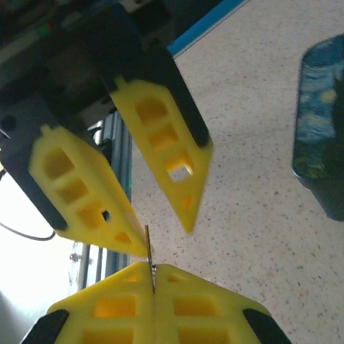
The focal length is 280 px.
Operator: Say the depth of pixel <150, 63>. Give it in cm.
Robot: 10.2 centimeters
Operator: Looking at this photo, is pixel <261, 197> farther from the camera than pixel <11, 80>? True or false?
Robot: True
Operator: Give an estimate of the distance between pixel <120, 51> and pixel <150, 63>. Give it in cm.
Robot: 1.2 centimeters
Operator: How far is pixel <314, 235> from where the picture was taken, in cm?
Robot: 23.7 centimeters
